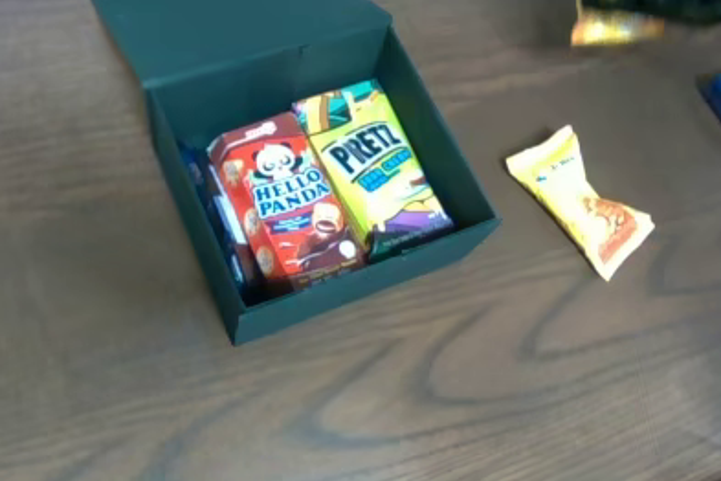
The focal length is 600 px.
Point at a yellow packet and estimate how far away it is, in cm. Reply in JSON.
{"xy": [606, 226], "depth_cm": 49.6}
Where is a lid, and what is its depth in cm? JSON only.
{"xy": [186, 30], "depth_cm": 45.1}
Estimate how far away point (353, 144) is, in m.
0.472
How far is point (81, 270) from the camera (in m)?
0.453
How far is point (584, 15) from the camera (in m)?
0.477
